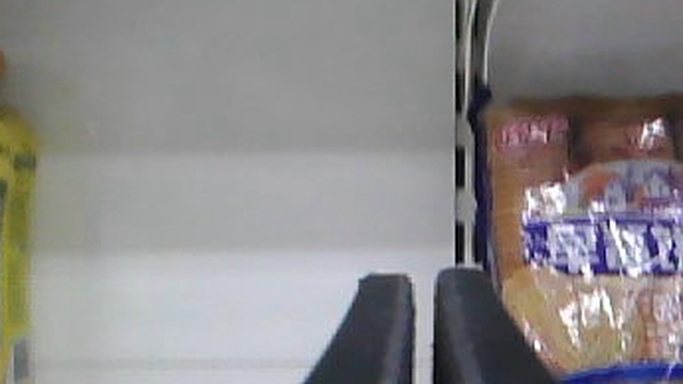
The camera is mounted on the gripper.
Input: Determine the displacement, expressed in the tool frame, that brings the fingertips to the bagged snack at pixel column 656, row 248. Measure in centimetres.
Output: 13.4 to the right / 19.5 down / 36.6 forward
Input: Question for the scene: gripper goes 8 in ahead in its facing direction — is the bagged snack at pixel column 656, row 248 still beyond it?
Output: yes
